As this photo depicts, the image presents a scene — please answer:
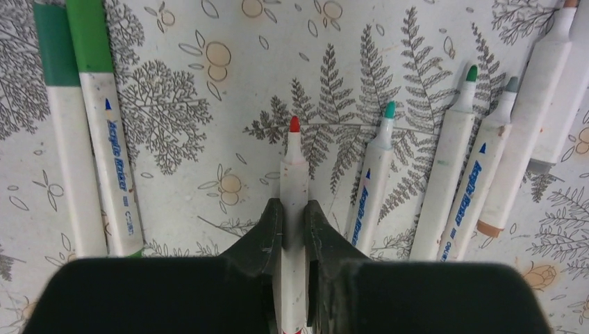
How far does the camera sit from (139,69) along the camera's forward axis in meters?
0.130

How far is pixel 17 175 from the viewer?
143mm

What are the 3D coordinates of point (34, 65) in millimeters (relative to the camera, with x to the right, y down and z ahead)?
(-114, -45, 129)

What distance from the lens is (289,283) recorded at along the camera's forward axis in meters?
0.144

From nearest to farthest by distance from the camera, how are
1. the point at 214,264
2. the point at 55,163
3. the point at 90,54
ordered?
the point at 214,264 < the point at 90,54 < the point at 55,163

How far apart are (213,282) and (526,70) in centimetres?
16.3

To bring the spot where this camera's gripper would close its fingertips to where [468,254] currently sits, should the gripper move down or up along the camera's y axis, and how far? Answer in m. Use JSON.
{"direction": "down", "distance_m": 0.028}

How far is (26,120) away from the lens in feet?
0.444

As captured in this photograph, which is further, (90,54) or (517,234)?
(517,234)

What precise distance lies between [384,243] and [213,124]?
0.107 meters

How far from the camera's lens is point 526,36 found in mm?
132

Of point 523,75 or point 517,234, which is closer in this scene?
point 523,75

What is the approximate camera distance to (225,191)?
14.9 cm

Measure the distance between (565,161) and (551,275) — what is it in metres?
0.070

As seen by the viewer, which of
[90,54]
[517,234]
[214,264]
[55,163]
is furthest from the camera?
[517,234]

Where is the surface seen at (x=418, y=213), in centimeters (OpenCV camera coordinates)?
(6.3, 2.2, 15.7)

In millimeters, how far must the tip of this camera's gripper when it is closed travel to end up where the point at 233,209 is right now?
32

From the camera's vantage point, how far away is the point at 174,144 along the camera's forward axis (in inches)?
5.56

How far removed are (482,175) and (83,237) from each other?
194 mm

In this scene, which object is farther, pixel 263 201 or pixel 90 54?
pixel 263 201

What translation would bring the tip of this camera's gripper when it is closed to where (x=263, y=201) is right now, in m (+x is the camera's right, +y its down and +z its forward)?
(-0.016, -0.003, 0.002)

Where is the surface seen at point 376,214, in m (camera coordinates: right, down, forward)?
(0.039, 0.021, 0.146)

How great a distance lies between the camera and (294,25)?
127mm

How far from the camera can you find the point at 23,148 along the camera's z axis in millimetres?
139

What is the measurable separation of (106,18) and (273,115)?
0.080m

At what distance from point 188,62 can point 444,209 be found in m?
0.135

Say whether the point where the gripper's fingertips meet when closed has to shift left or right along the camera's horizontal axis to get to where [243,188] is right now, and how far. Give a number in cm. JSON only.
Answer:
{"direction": "left", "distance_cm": 2.6}
